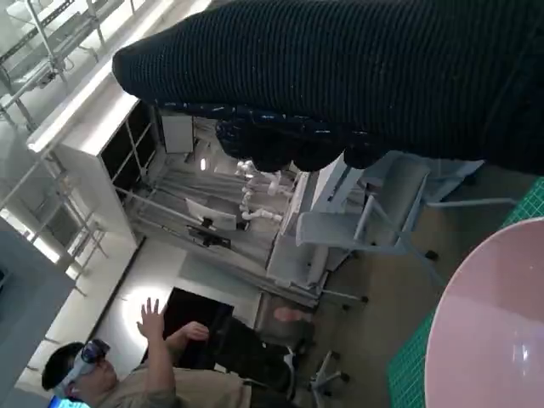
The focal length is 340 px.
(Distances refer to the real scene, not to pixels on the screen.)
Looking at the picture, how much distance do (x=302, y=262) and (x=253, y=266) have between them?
1.255 m

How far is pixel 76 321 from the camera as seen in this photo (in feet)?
12.602

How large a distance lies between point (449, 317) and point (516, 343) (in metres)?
0.055

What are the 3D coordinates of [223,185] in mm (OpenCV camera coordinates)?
(-642, -232, 4675)

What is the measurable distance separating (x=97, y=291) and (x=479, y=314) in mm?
4466

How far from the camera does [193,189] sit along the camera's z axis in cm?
466.1

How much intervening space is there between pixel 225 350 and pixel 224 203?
2.288m

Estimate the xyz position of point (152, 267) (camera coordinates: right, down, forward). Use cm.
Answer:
(-149.3, 81.4, 430.3)

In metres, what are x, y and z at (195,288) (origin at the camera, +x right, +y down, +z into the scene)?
(-0.942, 1.064, 4.236)

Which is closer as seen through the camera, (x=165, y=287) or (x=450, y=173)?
(x=450, y=173)

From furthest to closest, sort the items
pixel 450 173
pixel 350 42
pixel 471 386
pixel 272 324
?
1. pixel 272 324
2. pixel 450 173
3. pixel 471 386
4. pixel 350 42

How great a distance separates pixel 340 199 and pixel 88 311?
3.500 metres

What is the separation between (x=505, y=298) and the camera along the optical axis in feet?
0.924

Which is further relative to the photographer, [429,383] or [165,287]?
[165,287]

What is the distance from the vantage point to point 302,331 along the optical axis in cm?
392.4

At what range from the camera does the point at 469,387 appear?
292 millimetres

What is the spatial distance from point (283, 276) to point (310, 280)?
24.8 centimetres

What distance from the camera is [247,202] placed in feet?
14.307

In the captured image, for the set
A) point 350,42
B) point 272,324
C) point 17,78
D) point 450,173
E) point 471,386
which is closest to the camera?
point 350,42

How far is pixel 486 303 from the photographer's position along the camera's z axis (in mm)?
289

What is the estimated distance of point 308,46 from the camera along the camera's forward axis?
0.105m

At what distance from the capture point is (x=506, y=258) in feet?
0.848

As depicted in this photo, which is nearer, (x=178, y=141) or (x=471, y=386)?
(x=471, y=386)
